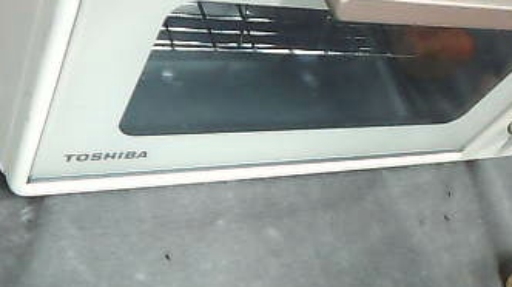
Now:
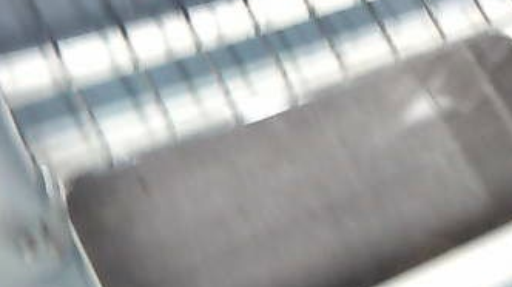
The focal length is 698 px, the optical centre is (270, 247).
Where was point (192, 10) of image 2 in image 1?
[224, 133]
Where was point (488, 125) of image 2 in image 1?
[421, 264]
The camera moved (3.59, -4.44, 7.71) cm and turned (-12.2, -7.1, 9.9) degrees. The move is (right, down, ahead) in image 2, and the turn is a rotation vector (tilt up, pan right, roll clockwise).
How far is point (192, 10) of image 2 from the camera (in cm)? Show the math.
In image 1: (224, 133)
Lens distortion: small
With the camera's turn undone = (224, 133) rotated by (12.2, 7.1, -9.9) degrees = (277, -24)
Parallax in x = 277 - 192 = 85 px
Pixels from centre = 277 - 270 = 7 px
Depth = (focal length · move right - pixels from centre · move ahead) / parallax = (698 · 3.59 - 7 · 7.71) / 85 = (2505.82 - 53.97) / 85 = 2451.85 / 85 = 28.8 cm
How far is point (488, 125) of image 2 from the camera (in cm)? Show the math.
In image 1: (421, 264)
Lens distortion: small
With the camera's turn undone = (421, 264) rotated by (12.2, 7.1, -9.9) degrees = (506, 76)
Parallax in y = 76 - 125 = -49 px
Pixels from centre = 76 - 247 = -171 px
Depth = (focal length · move down - pixels from centre · move ahead) / parallax = (698 · (-4.44) - (-171) · 7.71) / (-49) = (-3099.12 - (-1318.41)) / (-49) = -1780.71 / (-49) = 36.3 cm
